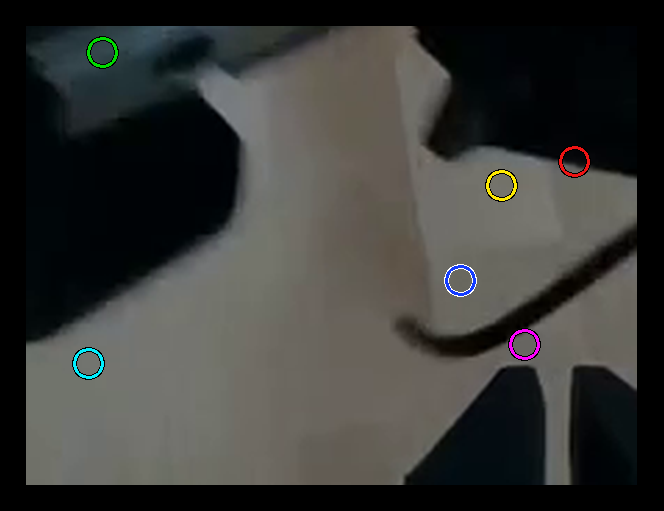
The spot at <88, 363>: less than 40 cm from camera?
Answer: yes
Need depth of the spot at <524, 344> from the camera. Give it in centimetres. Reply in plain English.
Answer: The camera is 24.9 cm from the spot at <524, 344>.
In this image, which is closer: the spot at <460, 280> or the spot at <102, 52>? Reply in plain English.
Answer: Going with the spot at <102, 52>.
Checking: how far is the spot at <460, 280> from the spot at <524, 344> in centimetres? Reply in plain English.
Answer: It comes to 2.8 cm.
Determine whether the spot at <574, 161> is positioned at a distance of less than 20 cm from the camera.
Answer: yes
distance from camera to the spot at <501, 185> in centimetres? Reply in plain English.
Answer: Somewhere near 28.3 cm.
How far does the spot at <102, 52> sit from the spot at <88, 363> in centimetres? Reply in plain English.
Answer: Looks like 19.3 cm.
